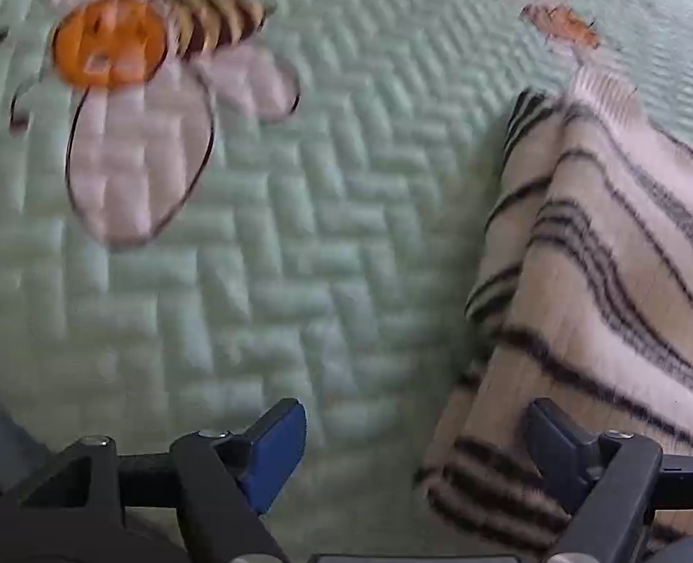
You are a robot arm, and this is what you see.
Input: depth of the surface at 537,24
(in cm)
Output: It's about 33.8 cm away.
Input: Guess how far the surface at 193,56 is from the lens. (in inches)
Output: Close to 8.4 in.
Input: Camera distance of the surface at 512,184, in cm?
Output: Roughly 21.4 cm from the viewpoint.
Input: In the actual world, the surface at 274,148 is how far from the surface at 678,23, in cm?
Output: Estimated: 56.4 cm.
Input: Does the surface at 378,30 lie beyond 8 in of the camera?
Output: Yes
